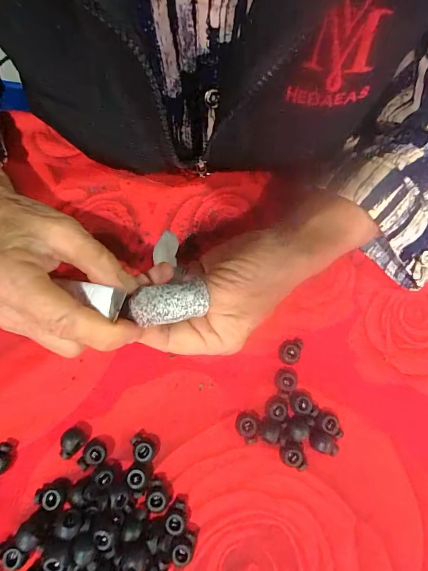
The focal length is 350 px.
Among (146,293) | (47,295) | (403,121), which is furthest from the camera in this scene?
(403,121)

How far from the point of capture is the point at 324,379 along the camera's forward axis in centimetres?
26.5

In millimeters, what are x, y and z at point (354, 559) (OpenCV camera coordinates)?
(89, 175, 232)

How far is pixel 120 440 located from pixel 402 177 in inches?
10.51

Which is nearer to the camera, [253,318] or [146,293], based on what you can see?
[146,293]

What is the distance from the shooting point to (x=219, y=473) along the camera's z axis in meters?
0.242

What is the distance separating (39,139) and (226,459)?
29.5 cm

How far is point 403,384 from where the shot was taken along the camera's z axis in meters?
0.265

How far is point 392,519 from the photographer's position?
0.788ft

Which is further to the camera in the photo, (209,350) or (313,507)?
(313,507)

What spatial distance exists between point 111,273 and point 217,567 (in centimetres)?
20.0

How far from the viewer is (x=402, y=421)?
0.258 meters

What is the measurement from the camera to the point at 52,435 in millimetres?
235

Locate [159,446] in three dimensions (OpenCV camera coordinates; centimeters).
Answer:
(-3.9, 11.2, 24.3)

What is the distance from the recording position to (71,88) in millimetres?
282

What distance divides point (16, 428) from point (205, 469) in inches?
5.25

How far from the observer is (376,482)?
24.6 centimetres

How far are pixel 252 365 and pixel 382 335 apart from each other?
0.336ft

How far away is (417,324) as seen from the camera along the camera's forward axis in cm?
27.9

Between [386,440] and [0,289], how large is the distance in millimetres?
266

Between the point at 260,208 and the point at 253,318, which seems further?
the point at 260,208

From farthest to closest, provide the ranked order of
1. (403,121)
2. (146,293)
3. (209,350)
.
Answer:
(403,121), (209,350), (146,293)

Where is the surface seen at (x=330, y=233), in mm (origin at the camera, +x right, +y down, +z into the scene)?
(78, -36, 239)
